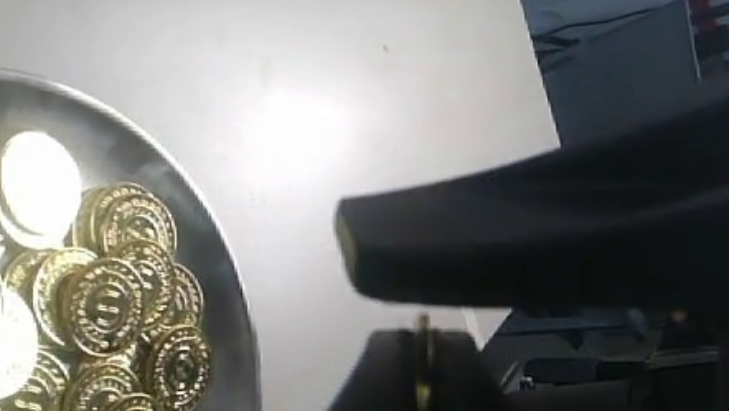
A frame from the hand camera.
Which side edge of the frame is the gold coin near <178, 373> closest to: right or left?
left
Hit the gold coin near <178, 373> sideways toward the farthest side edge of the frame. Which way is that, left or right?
right
